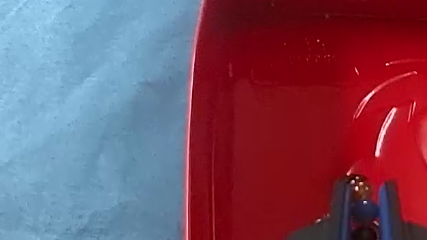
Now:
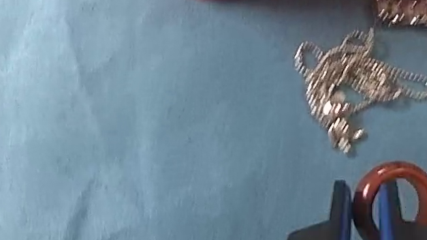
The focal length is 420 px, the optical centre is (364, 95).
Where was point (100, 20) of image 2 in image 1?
out of view
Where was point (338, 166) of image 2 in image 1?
out of view
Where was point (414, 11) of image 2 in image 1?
out of view
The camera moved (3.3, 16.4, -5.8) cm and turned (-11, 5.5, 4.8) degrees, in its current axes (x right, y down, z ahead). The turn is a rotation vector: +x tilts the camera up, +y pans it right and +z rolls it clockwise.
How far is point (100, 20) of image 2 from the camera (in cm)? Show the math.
In image 1: out of view, so can't triangulate
Depth by eye ≈ 19.3 cm
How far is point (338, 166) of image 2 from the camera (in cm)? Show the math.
In image 1: out of view, so can't triangulate
Depth by eye ≈ 19.7 cm
